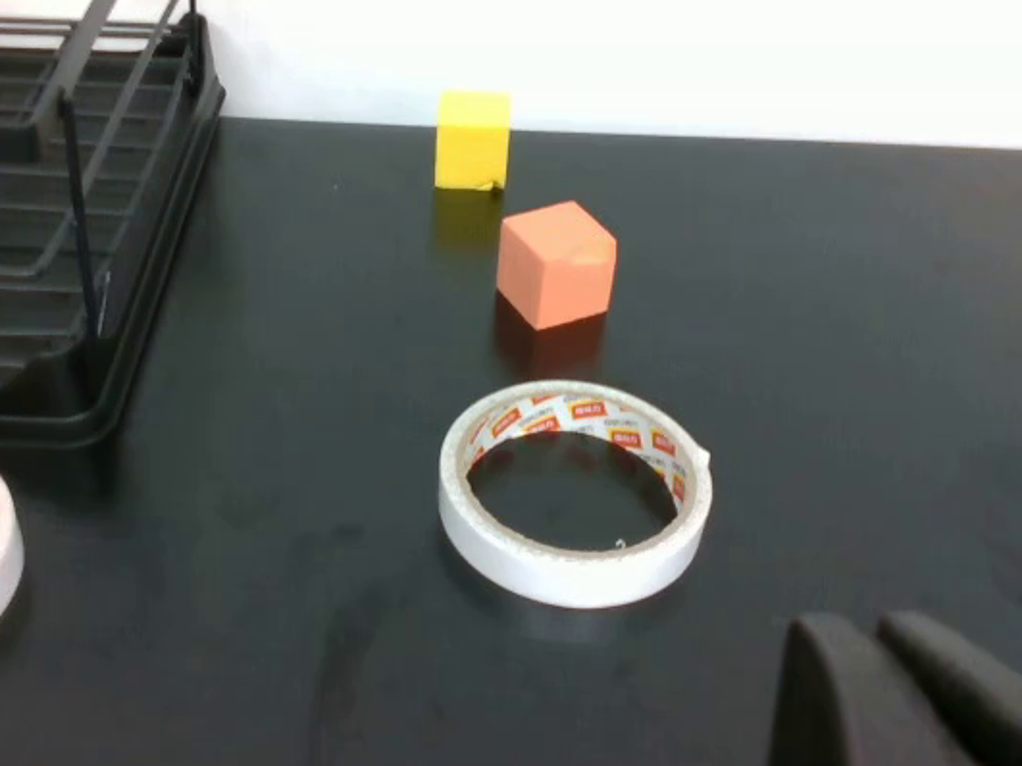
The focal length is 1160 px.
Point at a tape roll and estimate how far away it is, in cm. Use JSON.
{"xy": [541, 572], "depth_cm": 37.6}
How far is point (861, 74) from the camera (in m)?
0.63
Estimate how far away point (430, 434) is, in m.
0.45
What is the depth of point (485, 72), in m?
0.64
